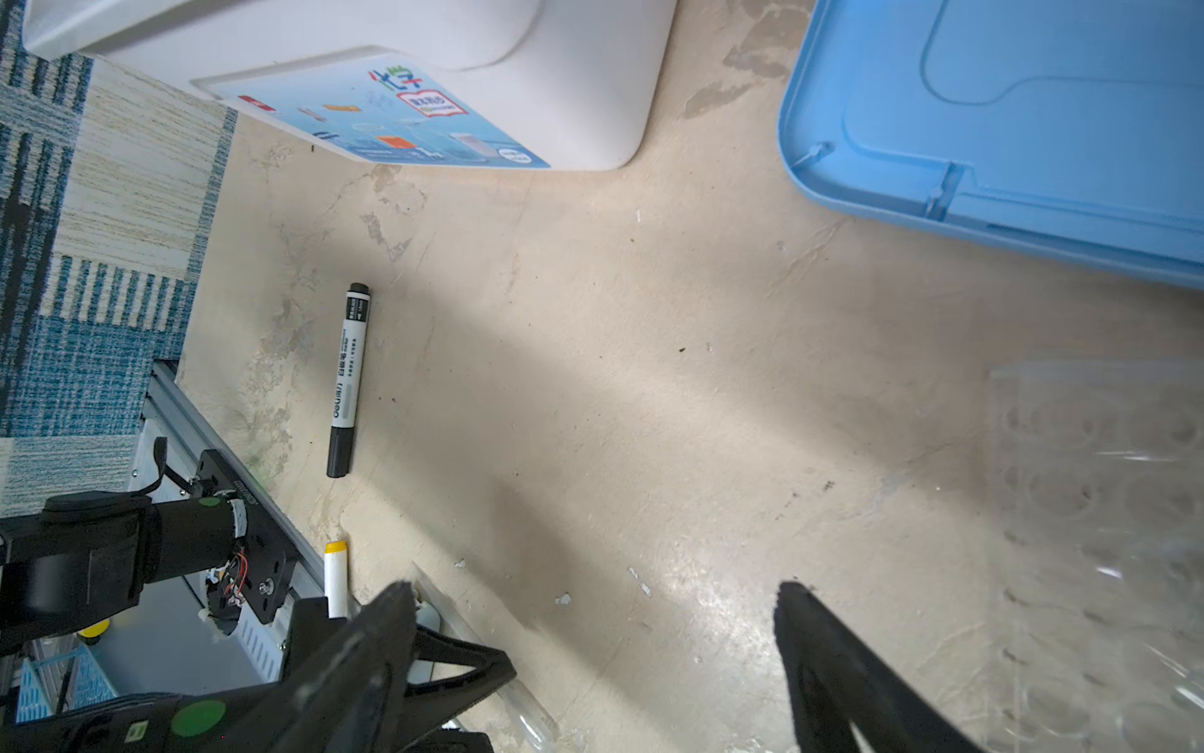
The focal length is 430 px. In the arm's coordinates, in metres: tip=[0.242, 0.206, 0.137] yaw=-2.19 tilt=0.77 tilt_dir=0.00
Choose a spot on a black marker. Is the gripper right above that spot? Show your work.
Black marker: pixel (357, 296)
Where the gripper would land: (720, 517)
Offset right in the picture ≈ -0.269 m
Offset up in the picture ≈ 0.138 m
Picture right, in the arm's axes = (cos(yaw), sin(yaw)) = (cos(-2.19), sin(-2.19)) = (-0.580, -0.814)
Picture up, in the arm's axes = (-sin(yaw), cos(yaw)) = (0.814, -0.580)
Move = offset right × picture right + offset up × picture up = -0.269 × (-0.580, -0.814) + 0.138 × (0.814, -0.580) = (0.268, 0.139) m
New position = tip + move = (0.242, 0.206) + (0.268, 0.139) = (0.510, 0.345) m
Length of the move = √(0.268² + 0.139²) = 0.302 m
Lined up (within 0.02 m)? 0.302 ≥ 0.02, so no
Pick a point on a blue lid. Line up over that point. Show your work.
Blue lid: pixel (1005, 123)
Where the gripper would land: (720, 517)
Offset right in the picture ≈ 0.113 m
Offset up in the picture ≈ 0.142 m
Picture right, in the arm's axes = (cos(yaw), sin(yaw)) = (cos(-2.19), sin(-2.19)) = (-0.580, -0.814)
Picture up, in the arm's axes = (-sin(yaw), cos(yaw)) = (0.814, -0.580)
Move = offset right × picture right + offset up × picture up = 0.113 × (-0.580, -0.814) + 0.142 × (0.814, -0.580) = (0.050, -0.174) m
New position = tip + move = (0.242, 0.206) + (0.050, -0.174) = (0.292, 0.032) m
Length of the move = √(0.050² + (-0.174)²) = 0.181 m
Lined up before moving (within 0.02 m)? 0.181 ≥ 0.02, so no
